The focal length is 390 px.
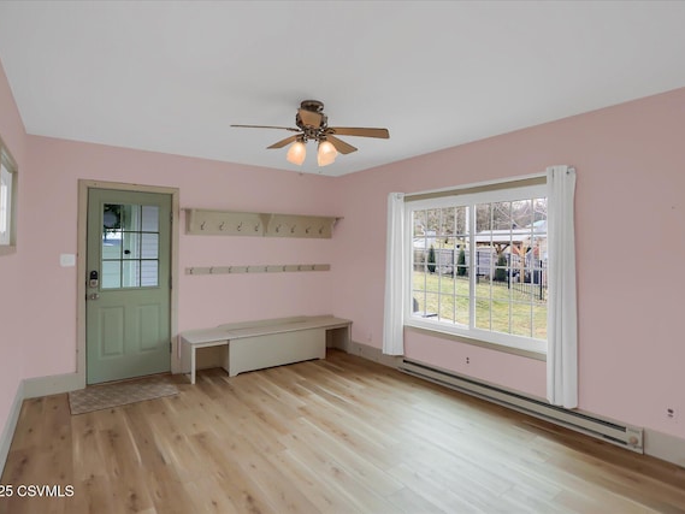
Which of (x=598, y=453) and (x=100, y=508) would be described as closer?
(x=100, y=508)

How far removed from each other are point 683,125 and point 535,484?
254 centimetres

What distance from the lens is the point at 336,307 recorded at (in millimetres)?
5779

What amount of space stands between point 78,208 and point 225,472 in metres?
3.03

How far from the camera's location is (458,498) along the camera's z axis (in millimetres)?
2264

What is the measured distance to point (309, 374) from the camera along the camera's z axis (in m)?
4.51

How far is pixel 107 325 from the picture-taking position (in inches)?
165

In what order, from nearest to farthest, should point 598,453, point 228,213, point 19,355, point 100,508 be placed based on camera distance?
point 100,508, point 598,453, point 19,355, point 228,213

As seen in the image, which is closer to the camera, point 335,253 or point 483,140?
point 483,140

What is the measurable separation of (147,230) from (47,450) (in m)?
2.32

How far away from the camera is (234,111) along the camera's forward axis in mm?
3100

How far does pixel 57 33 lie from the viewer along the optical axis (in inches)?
80.1

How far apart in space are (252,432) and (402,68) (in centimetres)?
285

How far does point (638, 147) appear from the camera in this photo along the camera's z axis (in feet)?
9.01

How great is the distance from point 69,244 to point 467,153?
4.11 metres

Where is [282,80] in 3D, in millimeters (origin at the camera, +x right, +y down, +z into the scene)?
(-386, -1143, 2526)

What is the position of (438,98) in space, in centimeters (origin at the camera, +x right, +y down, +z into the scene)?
(69, -114, 277)

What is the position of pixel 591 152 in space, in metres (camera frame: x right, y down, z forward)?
(1.95, -0.82, 2.99)

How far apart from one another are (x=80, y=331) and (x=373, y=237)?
3403 mm

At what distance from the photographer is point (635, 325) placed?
9.07 feet

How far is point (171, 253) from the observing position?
4.54 metres

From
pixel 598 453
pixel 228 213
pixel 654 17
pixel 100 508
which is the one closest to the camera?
pixel 654 17

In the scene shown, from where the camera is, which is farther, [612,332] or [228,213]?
[228,213]
